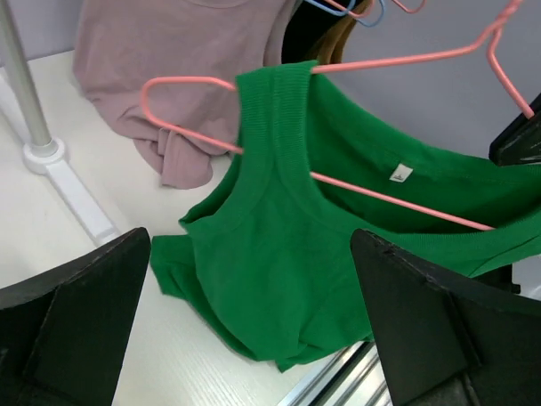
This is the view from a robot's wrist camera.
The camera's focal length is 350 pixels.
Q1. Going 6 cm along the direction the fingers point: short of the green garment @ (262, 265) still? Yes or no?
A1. Yes

